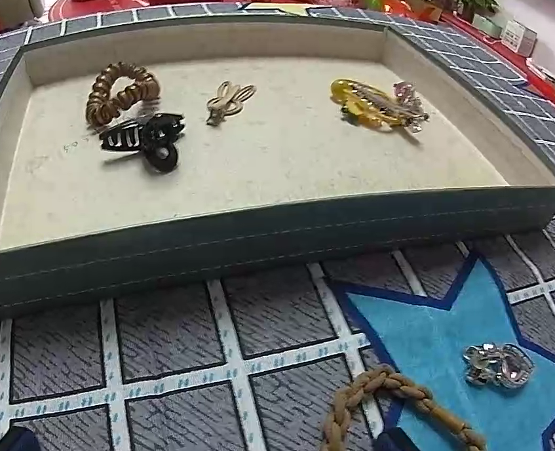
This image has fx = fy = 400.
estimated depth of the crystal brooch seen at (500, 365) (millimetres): 131
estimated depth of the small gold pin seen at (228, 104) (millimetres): 227
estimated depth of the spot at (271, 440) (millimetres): 106
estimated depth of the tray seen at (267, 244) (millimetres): 138
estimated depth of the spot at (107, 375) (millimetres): 112
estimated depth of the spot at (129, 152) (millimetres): 187
